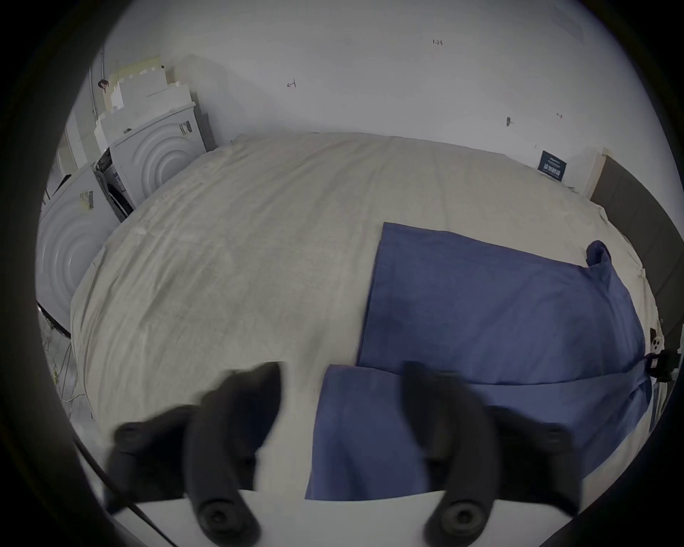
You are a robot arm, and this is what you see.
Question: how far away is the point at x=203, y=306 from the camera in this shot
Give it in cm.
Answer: Roughly 20.4 centimetres.

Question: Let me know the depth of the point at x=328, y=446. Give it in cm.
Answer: 11.5 centimetres or so.

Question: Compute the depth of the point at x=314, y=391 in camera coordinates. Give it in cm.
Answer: Roughly 14.9 centimetres from the viewpoint.

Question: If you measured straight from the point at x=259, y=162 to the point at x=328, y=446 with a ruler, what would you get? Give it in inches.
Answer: Looks like 25.4 inches.

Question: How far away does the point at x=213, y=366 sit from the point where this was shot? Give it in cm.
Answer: Looks like 16.1 centimetres.

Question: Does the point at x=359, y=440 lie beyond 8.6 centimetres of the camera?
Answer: yes

